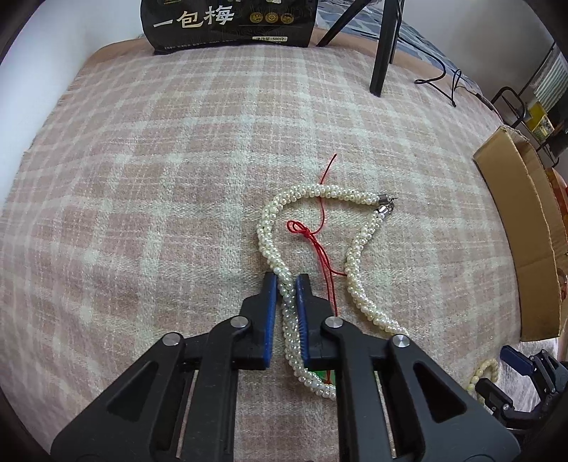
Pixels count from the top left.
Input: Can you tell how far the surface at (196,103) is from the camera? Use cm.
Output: The surface at (196,103) sits about 16.1 centimeters away.
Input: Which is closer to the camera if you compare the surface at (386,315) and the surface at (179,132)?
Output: The surface at (386,315) is nearer the lens.
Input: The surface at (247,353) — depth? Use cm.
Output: Close to 6.5 centimeters.
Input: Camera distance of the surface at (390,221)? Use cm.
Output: Depth: 13.8 centimeters.
